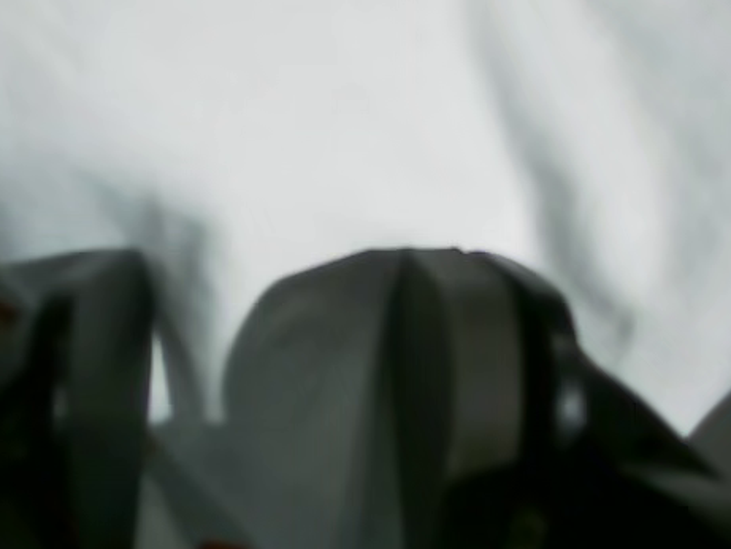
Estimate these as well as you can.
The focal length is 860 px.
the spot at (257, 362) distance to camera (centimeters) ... 12
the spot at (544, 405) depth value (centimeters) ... 8
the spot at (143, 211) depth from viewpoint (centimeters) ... 12
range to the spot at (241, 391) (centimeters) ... 12
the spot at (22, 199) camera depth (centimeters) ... 12
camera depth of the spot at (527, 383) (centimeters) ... 9
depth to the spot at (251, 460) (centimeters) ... 12
